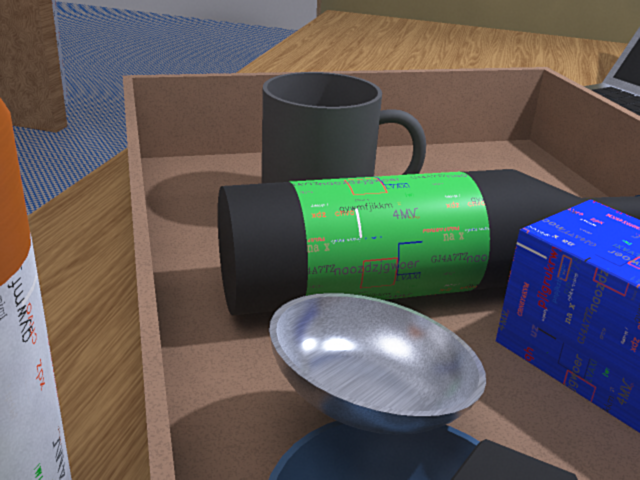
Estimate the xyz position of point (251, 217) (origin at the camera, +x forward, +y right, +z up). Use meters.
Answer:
(0.383, -0.037, 0.012)

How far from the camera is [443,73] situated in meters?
0.66

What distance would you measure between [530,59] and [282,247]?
0.76m

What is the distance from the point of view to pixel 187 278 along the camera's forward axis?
45.5cm

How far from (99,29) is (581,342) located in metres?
4.73

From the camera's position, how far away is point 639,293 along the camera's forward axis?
13.06 inches

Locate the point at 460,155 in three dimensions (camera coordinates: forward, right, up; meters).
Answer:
(0.667, 0.133, 0.080)

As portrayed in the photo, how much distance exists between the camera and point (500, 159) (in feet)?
2.18

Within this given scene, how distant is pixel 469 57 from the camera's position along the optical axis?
1.01 meters

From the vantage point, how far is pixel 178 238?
50.0 centimetres

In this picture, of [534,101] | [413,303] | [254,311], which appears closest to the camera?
[254,311]

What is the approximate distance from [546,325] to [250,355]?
16.2cm

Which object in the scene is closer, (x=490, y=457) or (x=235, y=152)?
(x=490, y=457)

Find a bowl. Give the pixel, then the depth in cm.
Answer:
(375, 363), 33.9 cm

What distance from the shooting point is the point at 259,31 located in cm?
478.5

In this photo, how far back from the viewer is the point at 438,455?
12.05 inches

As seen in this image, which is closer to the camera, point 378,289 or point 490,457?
point 490,457

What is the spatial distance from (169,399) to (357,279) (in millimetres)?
122
